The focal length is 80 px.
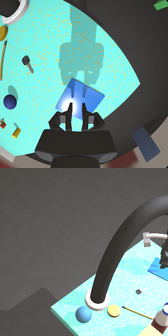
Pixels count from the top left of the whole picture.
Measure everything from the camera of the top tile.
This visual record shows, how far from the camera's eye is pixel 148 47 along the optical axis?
0.812 metres

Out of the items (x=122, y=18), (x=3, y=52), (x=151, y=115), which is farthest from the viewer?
(x=151, y=115)

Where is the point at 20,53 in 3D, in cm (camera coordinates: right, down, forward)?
(-14.6, -7.3, 12.4)

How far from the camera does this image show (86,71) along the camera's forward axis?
0.517ft

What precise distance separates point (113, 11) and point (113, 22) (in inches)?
7.42

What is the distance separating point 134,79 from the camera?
17.7 centimetres

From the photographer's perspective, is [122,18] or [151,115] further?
[151,115]

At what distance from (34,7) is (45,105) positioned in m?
0.258

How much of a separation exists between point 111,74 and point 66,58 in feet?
0.336

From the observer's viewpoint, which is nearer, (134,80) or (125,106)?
(134,80)

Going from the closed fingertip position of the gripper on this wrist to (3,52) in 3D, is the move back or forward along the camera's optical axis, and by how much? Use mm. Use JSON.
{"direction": "back", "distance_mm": 43}

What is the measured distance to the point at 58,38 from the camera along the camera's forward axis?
0.423ft

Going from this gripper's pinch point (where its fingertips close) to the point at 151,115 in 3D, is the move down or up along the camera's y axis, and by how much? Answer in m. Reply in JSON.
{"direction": "down", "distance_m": 0.743}

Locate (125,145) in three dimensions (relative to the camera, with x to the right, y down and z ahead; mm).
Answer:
(1441, 1988, 1711)

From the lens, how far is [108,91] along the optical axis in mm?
178

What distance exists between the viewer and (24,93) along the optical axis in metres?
0.156

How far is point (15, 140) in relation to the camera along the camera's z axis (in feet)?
0.772

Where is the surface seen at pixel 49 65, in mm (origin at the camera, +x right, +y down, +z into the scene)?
(-70, -38, 144)

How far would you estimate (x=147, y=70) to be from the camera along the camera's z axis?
930mm

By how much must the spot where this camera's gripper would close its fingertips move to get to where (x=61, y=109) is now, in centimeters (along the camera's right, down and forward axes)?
(-4.0, 1.8, 2.5)

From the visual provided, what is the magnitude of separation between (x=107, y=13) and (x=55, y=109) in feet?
3.602

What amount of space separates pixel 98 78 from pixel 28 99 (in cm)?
18.3

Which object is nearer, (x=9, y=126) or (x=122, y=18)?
(x=9, y=126)

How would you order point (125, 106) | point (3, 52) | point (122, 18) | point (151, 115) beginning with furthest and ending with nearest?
point (151, 115)
point (125, 106)
point (122, 18)
point (3, 52)

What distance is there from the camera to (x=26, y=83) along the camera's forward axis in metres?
0.149

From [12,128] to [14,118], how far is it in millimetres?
113

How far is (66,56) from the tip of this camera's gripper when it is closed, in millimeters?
102
